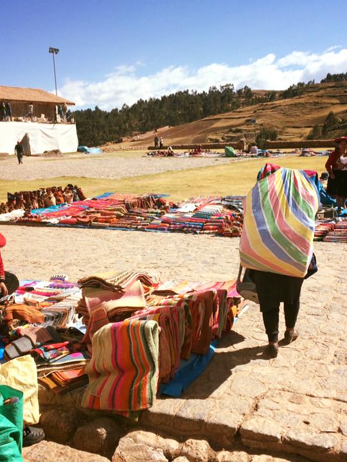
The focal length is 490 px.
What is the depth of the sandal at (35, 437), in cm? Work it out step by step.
Edge pixels: (23, 436), (45, 436)
Real size ≈ 15.6 cm
Apparent size = 45 - 23 = 22 px
Distance from the camera = focal length × real size / apparent size = 490 × 15.6 / 22 = 347.5 cm
